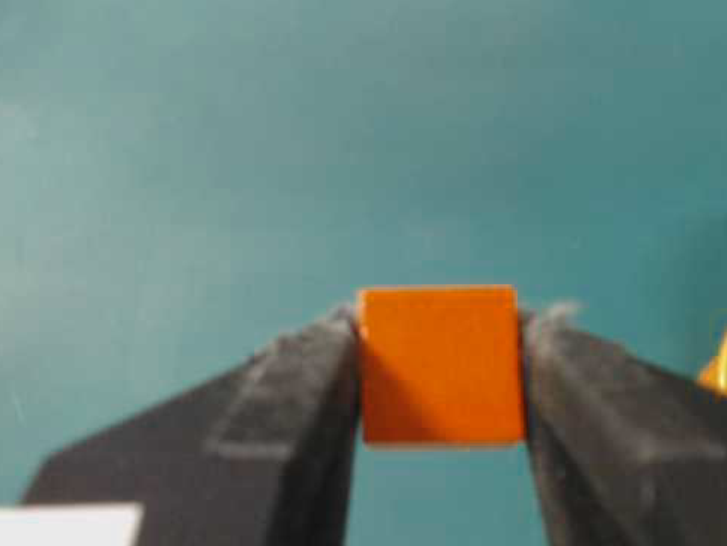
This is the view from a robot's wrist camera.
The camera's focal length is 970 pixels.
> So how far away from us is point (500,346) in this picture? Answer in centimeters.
approx. 13.4 centimetres
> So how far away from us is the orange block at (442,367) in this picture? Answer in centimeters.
approx. 13.5 centimetres
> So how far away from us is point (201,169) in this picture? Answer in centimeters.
approx. 34.8 centimetres
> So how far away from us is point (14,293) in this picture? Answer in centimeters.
approx. 34.4 centimetres
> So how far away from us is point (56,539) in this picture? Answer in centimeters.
approx. 7.3 centimetres
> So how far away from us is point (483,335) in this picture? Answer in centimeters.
approx. 13.5 centimetres
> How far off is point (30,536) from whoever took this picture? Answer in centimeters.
approx. 7.3 centimetres
